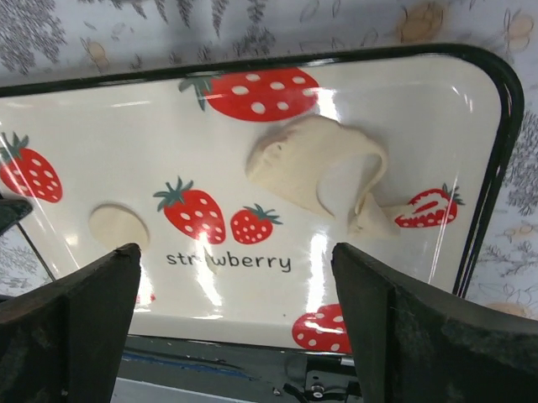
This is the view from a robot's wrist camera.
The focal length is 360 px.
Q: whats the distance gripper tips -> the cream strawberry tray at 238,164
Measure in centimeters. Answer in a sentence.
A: The cream strawberry tray at 238,164 sits 10.8 centimeters from the gripper's fingertips.
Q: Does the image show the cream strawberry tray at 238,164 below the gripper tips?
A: No.
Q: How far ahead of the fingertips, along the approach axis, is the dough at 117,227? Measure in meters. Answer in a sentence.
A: The remaining forward travel before the fingers are even with the dough at 117,227 is 0.101 meters.
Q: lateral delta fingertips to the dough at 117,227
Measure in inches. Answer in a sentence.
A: To line the gripper up with the dough at 117,227, it needs to move 4.0 inches to the left.
